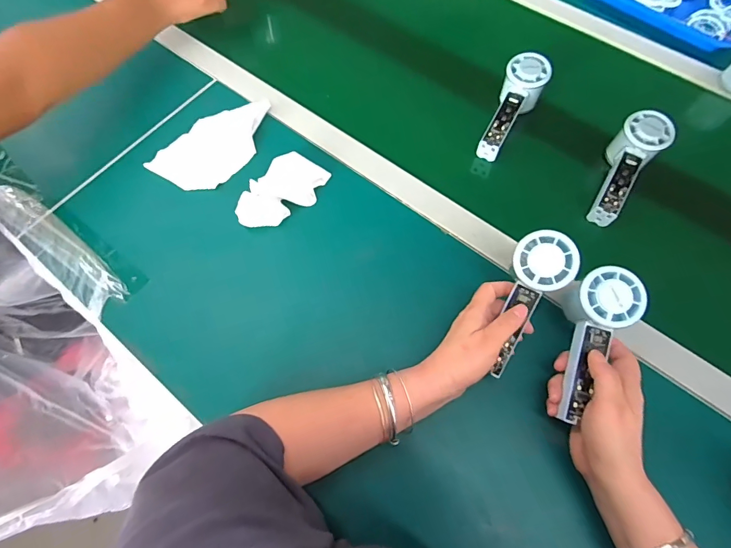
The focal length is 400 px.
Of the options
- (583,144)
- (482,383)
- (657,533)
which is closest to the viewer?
(657,533)

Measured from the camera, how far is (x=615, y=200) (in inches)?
19.28

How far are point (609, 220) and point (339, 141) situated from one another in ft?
1.198

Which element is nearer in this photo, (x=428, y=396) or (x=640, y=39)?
(x=428, y=396)

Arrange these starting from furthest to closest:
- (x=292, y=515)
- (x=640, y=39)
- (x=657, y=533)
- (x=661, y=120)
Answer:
(x=640, y=39) → (x=661, y=120) → (x=657, y=533) → (x=292, y=515)

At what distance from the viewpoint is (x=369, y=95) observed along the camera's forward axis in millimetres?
678

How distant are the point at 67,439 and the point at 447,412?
729 mm

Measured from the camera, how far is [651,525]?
1.084 ft

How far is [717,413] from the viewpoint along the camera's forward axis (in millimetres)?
427

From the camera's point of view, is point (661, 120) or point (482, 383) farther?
point (661, 120)

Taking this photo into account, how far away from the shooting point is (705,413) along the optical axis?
43.0 centimetres

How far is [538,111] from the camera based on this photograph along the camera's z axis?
57.8 centimetres

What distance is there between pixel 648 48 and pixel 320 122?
21.59 inches

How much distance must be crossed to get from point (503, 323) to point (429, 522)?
20.5cm

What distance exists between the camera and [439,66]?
0.640m

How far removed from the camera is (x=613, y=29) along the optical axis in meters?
0.652

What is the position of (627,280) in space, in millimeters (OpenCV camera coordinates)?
(249, 6, 380)

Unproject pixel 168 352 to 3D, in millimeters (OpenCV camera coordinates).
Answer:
(-224, 89, 452)

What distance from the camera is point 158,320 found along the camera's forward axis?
18.51 inches

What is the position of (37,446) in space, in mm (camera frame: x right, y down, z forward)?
(-568, 298, 691)

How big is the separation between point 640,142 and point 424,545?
0.528 m

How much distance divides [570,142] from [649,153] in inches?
4.05
